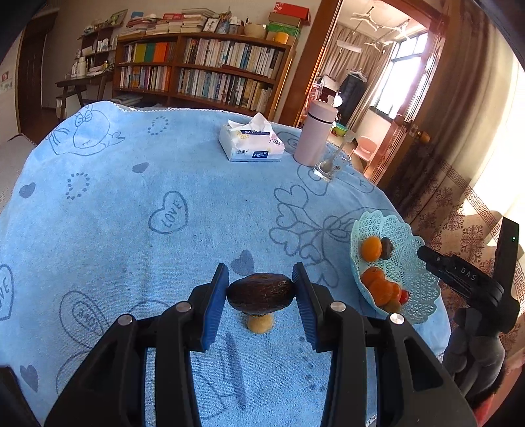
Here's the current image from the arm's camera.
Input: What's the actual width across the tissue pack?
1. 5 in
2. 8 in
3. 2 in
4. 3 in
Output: 1
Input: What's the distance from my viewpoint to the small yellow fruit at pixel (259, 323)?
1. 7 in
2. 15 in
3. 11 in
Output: 1
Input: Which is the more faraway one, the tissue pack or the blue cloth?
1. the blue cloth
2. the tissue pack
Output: 2
